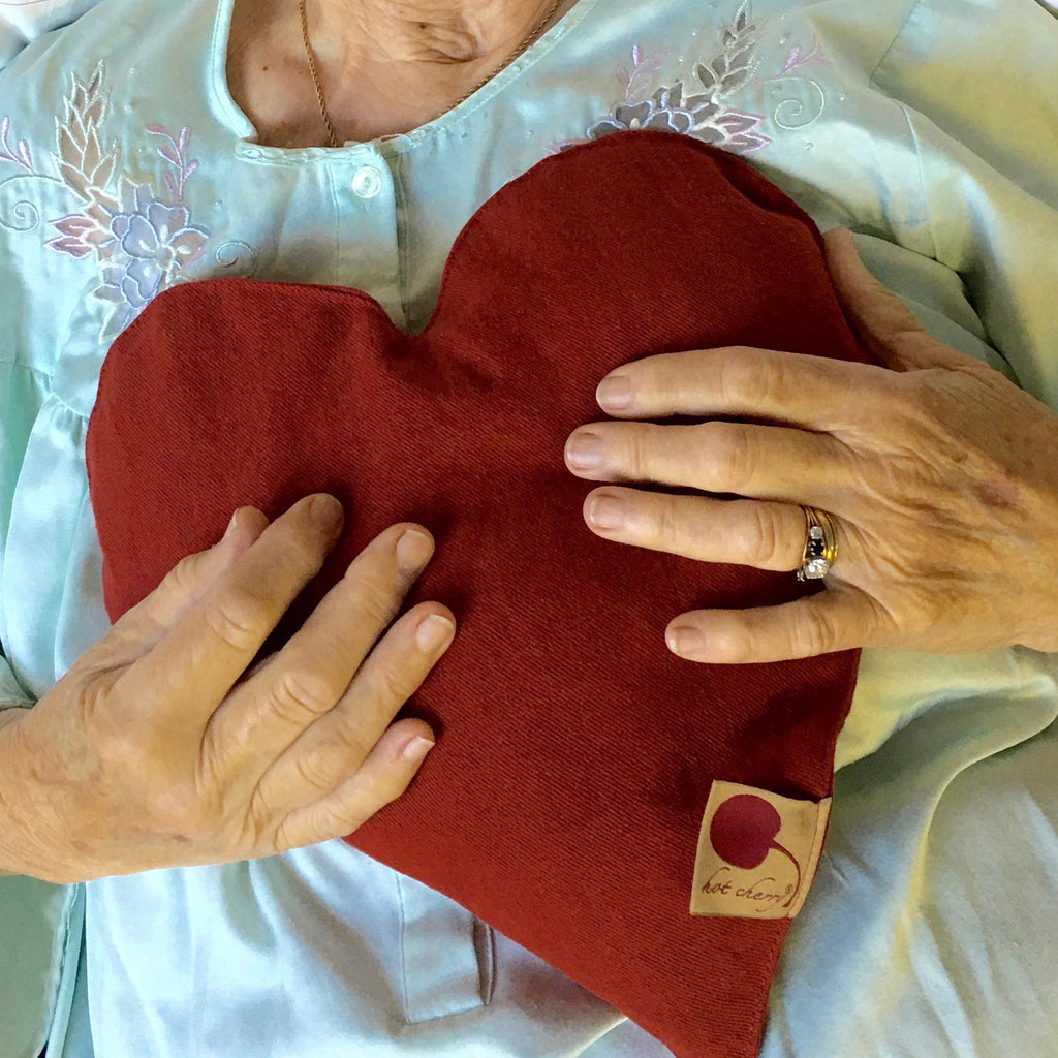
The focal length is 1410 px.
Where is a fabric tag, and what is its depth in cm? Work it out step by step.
Pixel: (756, 852)
Edge pixels: (708, 914), (797, 801)
Size in pixels = sqrt((797 - 708)^2 + (914 - 801)^2) = 144 px
True size ≈ 4.2 cm
Depth = focal length * true size / size in pixels = 1410 * 4.2 / 144 = 41.1 cm
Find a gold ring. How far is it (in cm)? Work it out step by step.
Pixel: (818, 546)
Edge pixels: (814, 580), (820, 511)
Size in pixels = sqrt((820 - 814)^2 + (580 - 511)^2) = 69 px
True size ≈ 2.0 cm
Depth = focal length * true size / size in pixels = 1410 * 2.0 / 69 = 40.9 cm
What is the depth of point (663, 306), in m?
0.420
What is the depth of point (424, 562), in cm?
41.5
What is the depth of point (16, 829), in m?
0.467
